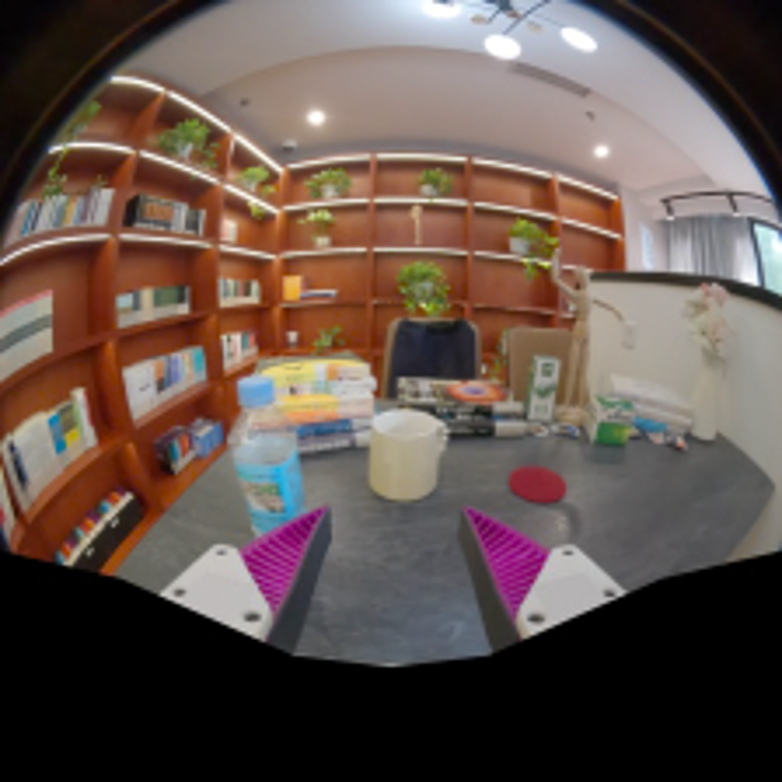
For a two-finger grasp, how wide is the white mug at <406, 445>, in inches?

3.0

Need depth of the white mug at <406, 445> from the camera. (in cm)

32.9

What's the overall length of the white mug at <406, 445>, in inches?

4.4

